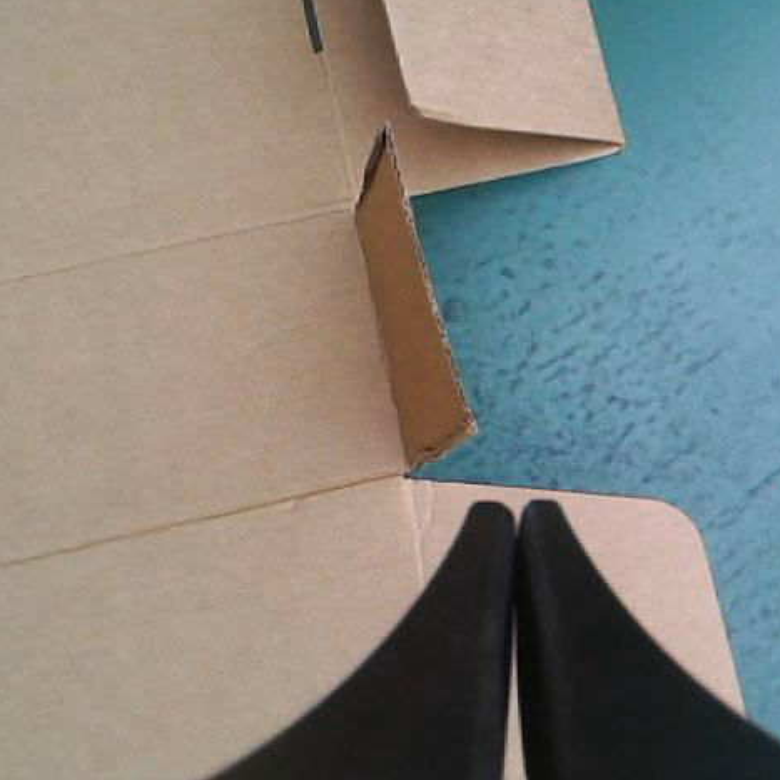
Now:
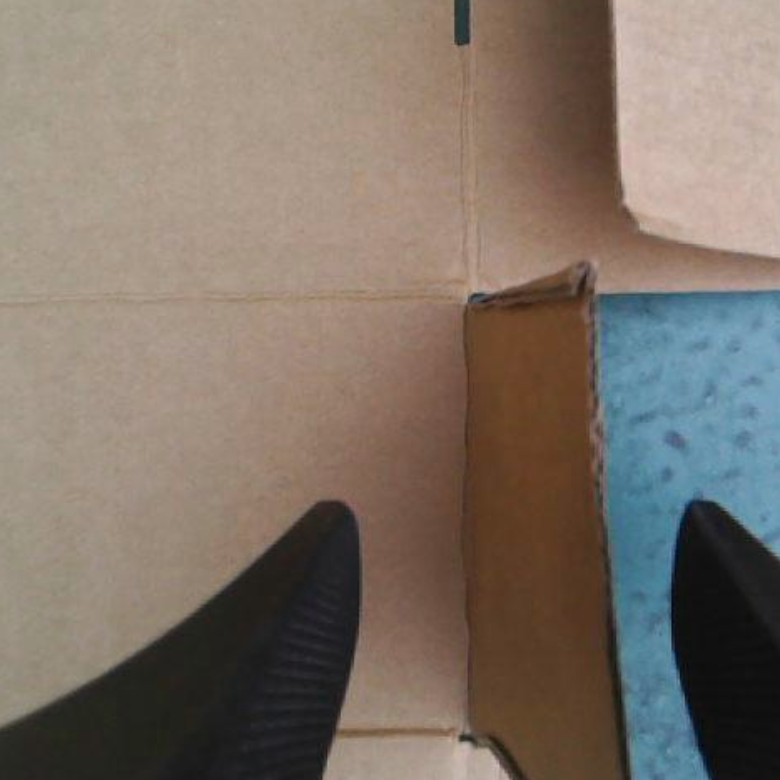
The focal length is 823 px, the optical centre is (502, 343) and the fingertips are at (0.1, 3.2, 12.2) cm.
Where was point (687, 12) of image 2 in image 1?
out of view
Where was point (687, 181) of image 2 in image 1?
[450, 90]
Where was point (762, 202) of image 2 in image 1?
[504, 100]
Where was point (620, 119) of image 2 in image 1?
[400, 60]
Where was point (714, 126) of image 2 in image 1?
[462, 58]
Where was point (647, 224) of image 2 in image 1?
[427, 113]
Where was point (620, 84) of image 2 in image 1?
[396, 41]
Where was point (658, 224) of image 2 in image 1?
[435, 113]
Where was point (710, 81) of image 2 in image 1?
[455, 34]
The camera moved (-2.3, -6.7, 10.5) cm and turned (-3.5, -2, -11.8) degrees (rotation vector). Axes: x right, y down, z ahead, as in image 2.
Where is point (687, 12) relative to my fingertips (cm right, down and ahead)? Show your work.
In image 1: out of view, so can't triangulate
Depth by eye ≈ 15.7 cm
Right of the camera = (x − centre x) × depth / focal length = (687 − 502) × 15.7 / 823 = 3.5 cm
Down from the camera = (y − centre y) × depth / focal length = (12 − 343) × 15.7 / 823 = -6.3 cm
From the fingertips = (right, down, depth) − fingertips = (3.5, -6.3, 15.7) − (0.1, 3.2, 12.2) = (3.4, -9.5, 3.5) cm
Would closing now pinch that exact spot? no
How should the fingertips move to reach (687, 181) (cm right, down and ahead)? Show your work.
In image 1: (450, 90)
Lens distortion: small
With the camera's turn undone = (450, 90) rotated by (3.5, 2, 11.8) degrees = (537, 32)
Parallax in x = 537 − 687 = -150 px
Pixels from centre = 537 − 502 = 35 px
Depth = (focal length × move right − pixels from centre × move ahead) / parallax = (823 × (-2.3) − 35 × 10.5) / (-150) = (-1892.9 − 367.5) / (-150) = -2260.4 / (-150) = 15.1 cm
Right of the camera = (x − centre x) × depth / focal length = (687 − 502) × 15.1 / 823 = 3.4 cm
Down from the camera = (y − centre y) × depth / focal length = (181 − 343) × 15.1 / 823 = -3.0 cm
From the fingertips = (right, down, depth) − fingertips = (3.4, -3.0, 15.1) − (0.1, 3.2, 12.2) = (3.3, -6.2, 2.9) cm
Would closing now pinch that exact spot? no
